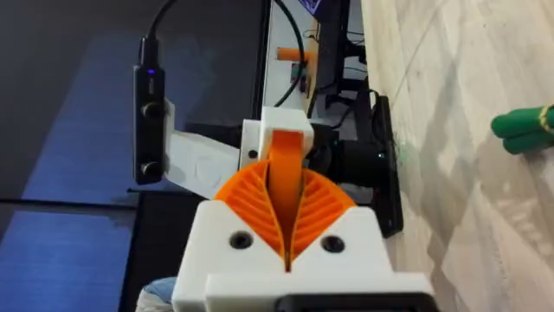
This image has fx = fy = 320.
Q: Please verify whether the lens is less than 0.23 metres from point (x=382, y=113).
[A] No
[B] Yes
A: [A]
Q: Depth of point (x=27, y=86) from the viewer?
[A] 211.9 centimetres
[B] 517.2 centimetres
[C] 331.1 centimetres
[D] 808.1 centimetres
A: [A]
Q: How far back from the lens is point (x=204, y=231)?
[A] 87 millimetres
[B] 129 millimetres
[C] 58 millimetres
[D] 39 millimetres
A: [B]
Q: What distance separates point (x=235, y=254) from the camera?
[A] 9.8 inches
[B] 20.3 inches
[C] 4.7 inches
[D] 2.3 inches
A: [C]
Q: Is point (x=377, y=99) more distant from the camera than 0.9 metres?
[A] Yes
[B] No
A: [B]
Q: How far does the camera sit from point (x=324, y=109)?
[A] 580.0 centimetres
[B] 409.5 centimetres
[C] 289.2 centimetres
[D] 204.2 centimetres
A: [D]
